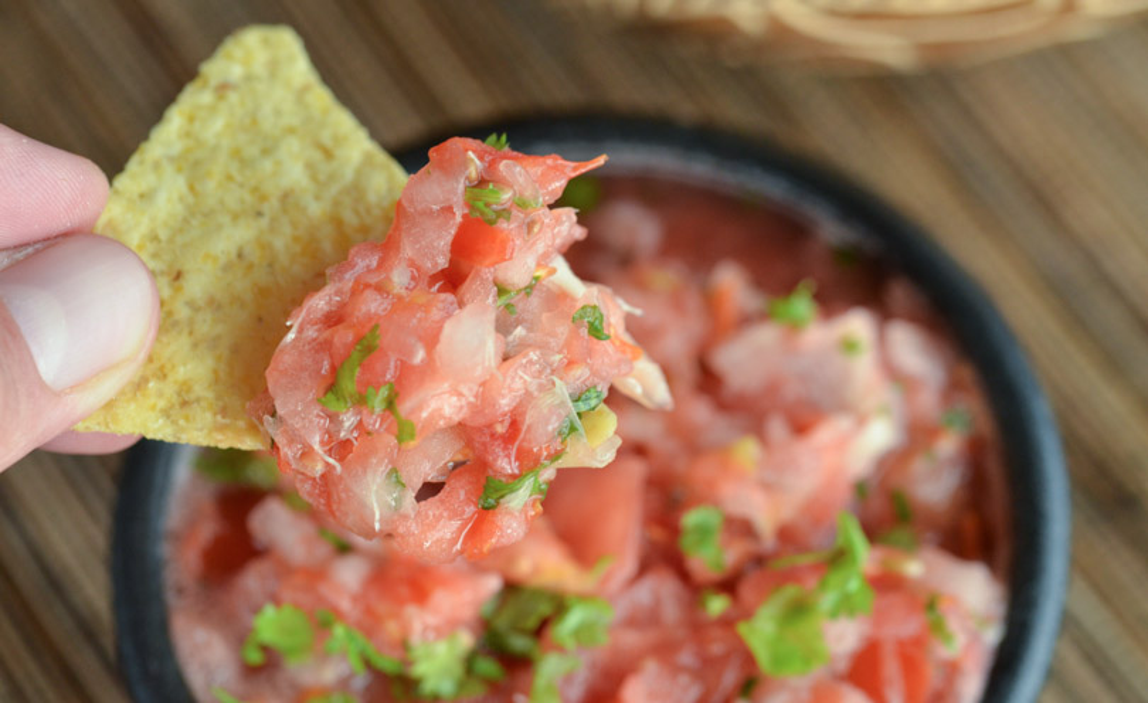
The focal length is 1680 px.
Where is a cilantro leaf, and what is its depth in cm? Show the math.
Location: (846, 571)
Endpoints: (843, 614), (851, 515)
Apparent span = √((851 - 843)² + (614 - 515)²) = 99 px
True span ≈ 1.5 cm
Depth = focal length · true span / apparent span = 1680 · 1.5 / 99 = 25.5 cm
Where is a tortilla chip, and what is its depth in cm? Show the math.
Location: (238, 231)
Endpoints: (167, 438), (301, 41)
Apparent span = √((301 - 167)² + (438 - 41)²) = 419 px
True span ≈ 5.6 cm
Depth = focal length · true span / apparent span = 1680 · 5.6 / 419 = 22.5 cm
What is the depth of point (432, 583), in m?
0.242
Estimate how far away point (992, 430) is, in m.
0.261
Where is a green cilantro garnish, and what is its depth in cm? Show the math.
Location: (809, 607)
Endpoints: (761, 671), (863, 532)
Apparent span = √((863 - 761)² + (671 - 532)²) = 172 px
True span ≈ 2.5 cm
Depth = focal length · true span / apparent span = 1680 · 2.5 / 172 = 24.4 cm
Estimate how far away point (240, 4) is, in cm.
31.6
